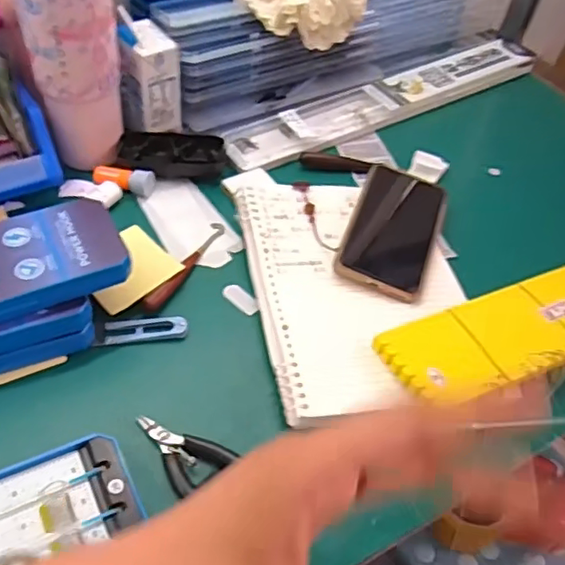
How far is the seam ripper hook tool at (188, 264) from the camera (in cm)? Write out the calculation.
Edge pixels: (223, 228), (144, 312)
Actual size across the line of sight ≈ 10.7 cm
Size in the image = sqrt((223 - 144)^2 + (312 - 228)^2) = 115 px
Focal length ≈ 590 px
Distance = focal length * actual size / size in the image = 590 * 10.7 / 115 = 54.9 cm
